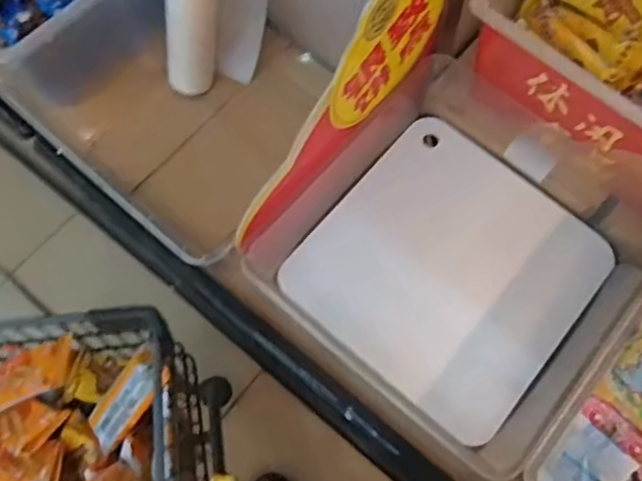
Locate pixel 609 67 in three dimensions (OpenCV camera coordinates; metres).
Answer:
(0.288, -0.173, 0.577)

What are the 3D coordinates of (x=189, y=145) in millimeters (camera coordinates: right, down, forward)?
(-171, -124, 778)

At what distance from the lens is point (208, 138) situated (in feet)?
2.57

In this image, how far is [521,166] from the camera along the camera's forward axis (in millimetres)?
629

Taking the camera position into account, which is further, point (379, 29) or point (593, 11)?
point (593, 11)

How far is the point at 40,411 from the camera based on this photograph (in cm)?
72.4

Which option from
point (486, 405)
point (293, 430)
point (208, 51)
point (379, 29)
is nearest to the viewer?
point (379, 29)

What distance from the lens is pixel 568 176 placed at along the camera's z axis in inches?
23.70

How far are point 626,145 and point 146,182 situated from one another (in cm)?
55.6

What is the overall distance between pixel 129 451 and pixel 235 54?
48.7cm

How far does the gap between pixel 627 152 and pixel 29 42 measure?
60.1 centimetres

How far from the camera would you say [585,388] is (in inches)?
19.35

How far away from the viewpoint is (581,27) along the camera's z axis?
59.6 centimetres

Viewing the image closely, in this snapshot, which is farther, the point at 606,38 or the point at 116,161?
the point at 116,161

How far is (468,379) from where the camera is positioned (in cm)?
56.1

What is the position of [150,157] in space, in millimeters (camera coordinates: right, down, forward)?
(-217, -106, 763)

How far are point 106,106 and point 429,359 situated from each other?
1.643 ft

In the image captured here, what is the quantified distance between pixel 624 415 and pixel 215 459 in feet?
2.44

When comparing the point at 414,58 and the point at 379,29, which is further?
the point at 414,58

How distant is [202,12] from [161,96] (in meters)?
0.14

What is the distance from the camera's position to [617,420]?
1.636 feet

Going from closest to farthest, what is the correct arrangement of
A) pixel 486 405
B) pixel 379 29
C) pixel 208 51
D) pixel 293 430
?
1. pixel 379 29
2. pixel 486 405
3. pixel 208 51
4. pixel 293 430

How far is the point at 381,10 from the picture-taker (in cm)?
44.3
